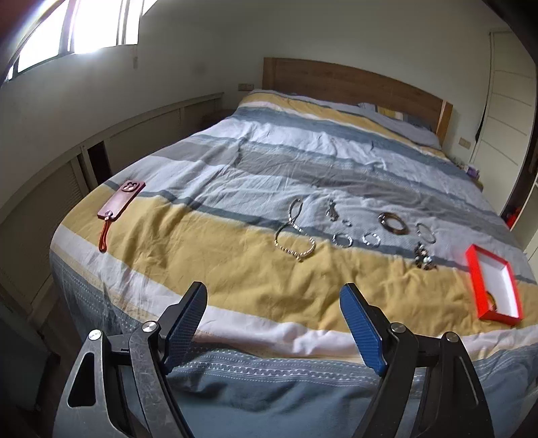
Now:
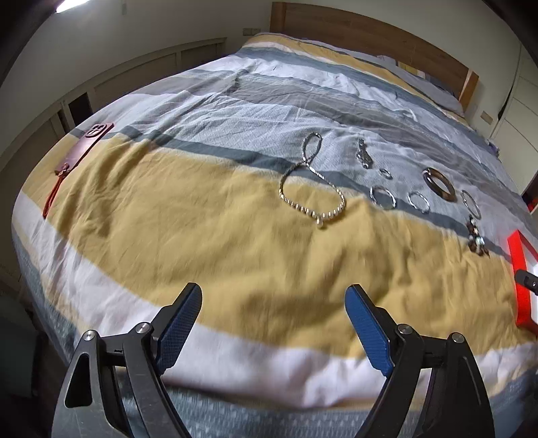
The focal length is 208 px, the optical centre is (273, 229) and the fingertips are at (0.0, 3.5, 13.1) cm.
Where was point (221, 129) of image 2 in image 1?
[234, 199]
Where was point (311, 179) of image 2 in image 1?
[294, 233]
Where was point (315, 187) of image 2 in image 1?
[297, 238]
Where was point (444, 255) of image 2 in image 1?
[388, 272]
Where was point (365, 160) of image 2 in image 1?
[332, 215]
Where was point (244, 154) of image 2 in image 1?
[252, 218]
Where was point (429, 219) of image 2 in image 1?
[378, 250]
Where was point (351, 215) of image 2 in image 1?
[318, 253]
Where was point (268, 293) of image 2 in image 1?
[271, 294]
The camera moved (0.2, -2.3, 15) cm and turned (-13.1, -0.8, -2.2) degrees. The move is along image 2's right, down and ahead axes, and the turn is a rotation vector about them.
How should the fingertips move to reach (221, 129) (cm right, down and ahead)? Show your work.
Match in image 1: (234, 199)
Lens distortion: too large to triangulate
Depth ≈ 27.9 cm
Right of the camera ≈ -7.9 cm
Down from the camera ≈ -15.1 cm
Offset = (right, down, depth) − fingertips = (-7.9, -15.1, 27.9) − (0.0, 3.5, 13.1) = (-7.9, -18.6, 14.8) cm
Is that point where the fingertips would close? no
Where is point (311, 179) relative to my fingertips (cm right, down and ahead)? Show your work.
Match in image 1: (294, 233)
Lens distortion: too large to triangulate
Depth ≈ 23.4 cm
Right of the camera ≈ 4.4 cm
Down from the camera ≈ -5.9 cm
Offset = (right, down, depth) − fingertips = (4.4, -5.9, 23.4) − (0.0, 3.5, 13.1) = (4.4, -9.4, 10.3) cm
Is that point where the fingertips would close? no
